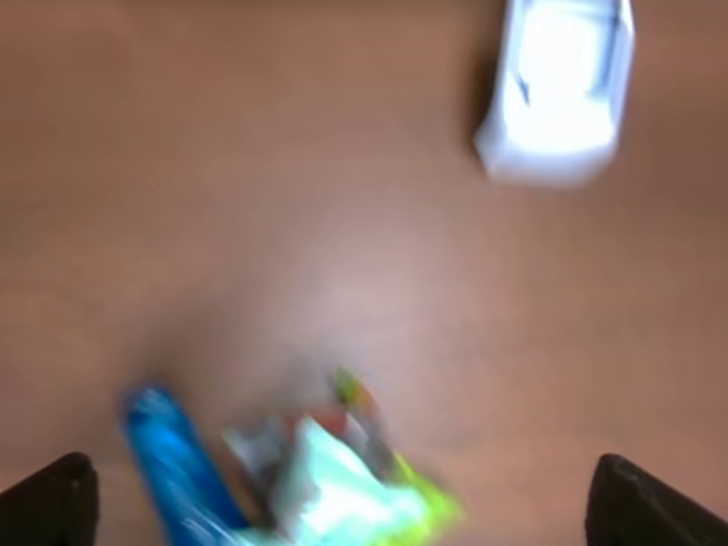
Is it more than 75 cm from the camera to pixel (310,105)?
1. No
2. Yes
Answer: 1
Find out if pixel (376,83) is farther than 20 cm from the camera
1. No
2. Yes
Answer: 2
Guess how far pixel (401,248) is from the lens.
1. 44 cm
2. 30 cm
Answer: 1
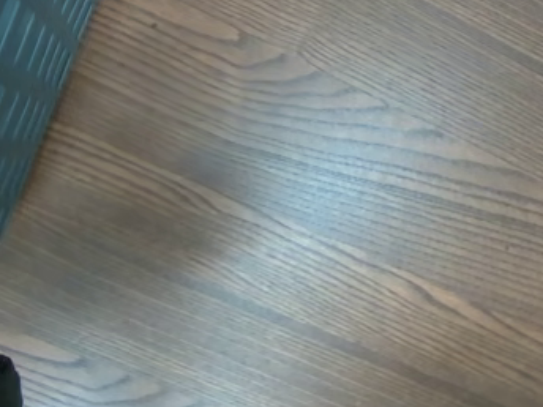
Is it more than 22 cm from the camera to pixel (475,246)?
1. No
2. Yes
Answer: 2
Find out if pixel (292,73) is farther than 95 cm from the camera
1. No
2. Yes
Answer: 1
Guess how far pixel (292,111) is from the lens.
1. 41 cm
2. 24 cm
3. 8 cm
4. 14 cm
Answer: 1
